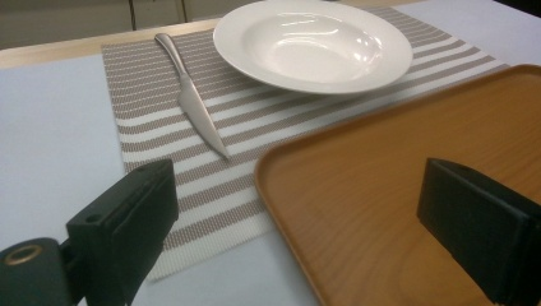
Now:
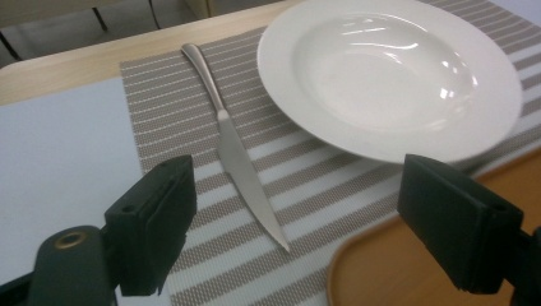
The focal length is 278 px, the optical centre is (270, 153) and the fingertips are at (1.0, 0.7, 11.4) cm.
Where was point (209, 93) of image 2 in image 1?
[175, 64]
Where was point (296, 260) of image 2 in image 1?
[235, 166]
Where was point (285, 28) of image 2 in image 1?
[236, 19]
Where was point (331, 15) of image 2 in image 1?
[271, 12]
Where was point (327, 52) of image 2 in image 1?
[270, 38]
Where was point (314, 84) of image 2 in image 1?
[261, 57]
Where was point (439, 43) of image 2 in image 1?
[352, 28]
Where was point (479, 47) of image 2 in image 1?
[379, 27]
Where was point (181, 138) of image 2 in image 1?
[149, 93]
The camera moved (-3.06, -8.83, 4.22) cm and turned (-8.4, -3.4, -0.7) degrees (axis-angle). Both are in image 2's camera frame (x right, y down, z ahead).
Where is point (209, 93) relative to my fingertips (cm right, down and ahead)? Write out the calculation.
Same point in image 1: (175, 64)
Lens distortion: small
Without the rotation = (175, 64) rotated by (8.4, 3.4, 0.7) degrees = (189, 18)
Disparity in y = 18 - 93 = -75 px
Pixels from centre = 18 - 153 = -135 px
Depth = (focal length × move down - pixels from centre × move ahead) / disparity = (278 × (-8.83) - (-135) × 4.22) / (-75) = (-2454.74 - (-569.7)) / (-75) = -1885.04 / (-75) = 25.1 cm
Right of the camera = (x - centre x) × depth / focal length = (209 - 270) × 25.1 / 278 = -5.5 cm
Down from the camera = (y - centre y) × depth / focal length = (93 - 153) × 25.1 / 278 = -5.4 cm
From the fingertips = (right, down, depth) - fingertips = (-5.5, -5.4, 25.1) - (1.0, 0.7, 11.4) = (-6.5, -6.1, 13.7) cm
Would the fingertips close on that exact spot? no
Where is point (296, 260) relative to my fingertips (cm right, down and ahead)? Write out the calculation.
Same point in image 1: (235, 166)
Lens distortion: small
Without the rotation = (235, 166) rotated by (8.4, 3.4, 0.7) degrees = (252, 125)
Disparity in y = 125 - 260 = -135 px
Pixels from centre = 125 - 153 = -28 px
Depth = (focal length × move down - pixels from centre × move ahead) / disparity = (278 × (-8.83) - (-28) × 4.22) / (-135) = (-2454.74 - (-118.16)) / (-135) = -2336.58 / (-135) = 17.3 cm
Right of the camera = (x - centre x) × depth / focal length = (296 - 270) × 17.3 / 278 = 1.6 cm
Down from the camera = (y - centre y) × depth / focal length = (260 - 153) × 17.3 / 278 = 6.7 cm
From the fingertips = (right, down, depth) - fingertips = (1.6, 6.7, 17.3) - (1.0, 0.7, 11.4) = (0.6, 6.0, 5.9) cm
Would the fingertips close on that exact spot? no
